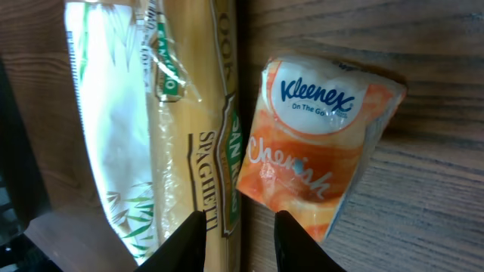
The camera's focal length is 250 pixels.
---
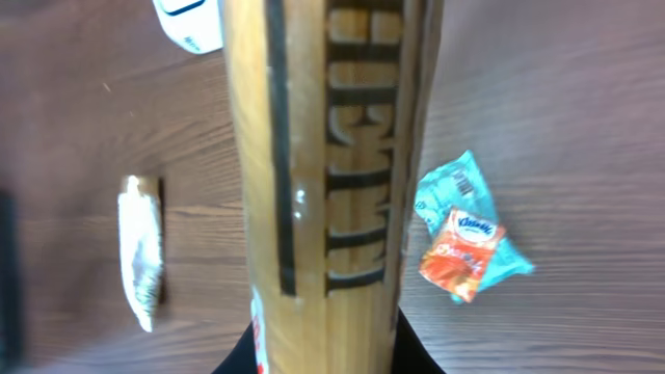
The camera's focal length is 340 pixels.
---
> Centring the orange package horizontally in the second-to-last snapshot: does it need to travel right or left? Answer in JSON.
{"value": "left"}
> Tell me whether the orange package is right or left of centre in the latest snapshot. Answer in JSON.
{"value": "right"}
